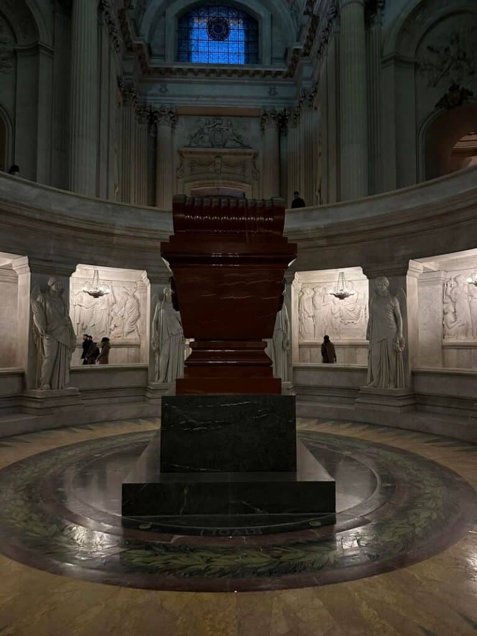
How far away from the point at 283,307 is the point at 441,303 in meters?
3.12

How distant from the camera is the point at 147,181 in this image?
19.1m

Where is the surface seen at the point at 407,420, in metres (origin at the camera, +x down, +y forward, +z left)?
(1.73, 7.67, -2.85)

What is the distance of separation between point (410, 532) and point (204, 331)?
2108 millimetres

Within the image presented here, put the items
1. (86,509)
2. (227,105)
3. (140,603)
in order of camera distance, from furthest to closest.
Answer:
1. (227,105)
2. (86,509)
3. (140,603)

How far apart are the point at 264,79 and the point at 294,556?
66.3ft

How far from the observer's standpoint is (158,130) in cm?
1895

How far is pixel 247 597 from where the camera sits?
2350 millimetres

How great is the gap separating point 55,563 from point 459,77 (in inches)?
596

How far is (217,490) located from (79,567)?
1.03 metres

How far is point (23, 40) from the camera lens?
13.1 m

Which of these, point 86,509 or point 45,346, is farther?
point 45,346

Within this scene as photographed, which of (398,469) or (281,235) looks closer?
(281,235)

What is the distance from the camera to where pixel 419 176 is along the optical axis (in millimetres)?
13602

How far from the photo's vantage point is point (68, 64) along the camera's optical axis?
13.3 metres

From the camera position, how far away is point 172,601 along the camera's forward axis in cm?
231

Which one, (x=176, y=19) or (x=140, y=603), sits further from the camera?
(x=176, y=19)

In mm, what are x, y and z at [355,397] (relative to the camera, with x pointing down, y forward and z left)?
(1620, 9250, -2376)

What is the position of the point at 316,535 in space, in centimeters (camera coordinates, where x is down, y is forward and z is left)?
(145, 304, -52)

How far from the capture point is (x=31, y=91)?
13172 mm

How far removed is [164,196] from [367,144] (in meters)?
8.77

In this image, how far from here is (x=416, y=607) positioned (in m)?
2.30

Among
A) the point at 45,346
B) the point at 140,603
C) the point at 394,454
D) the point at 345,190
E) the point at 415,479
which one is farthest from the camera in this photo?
the point at 345,190
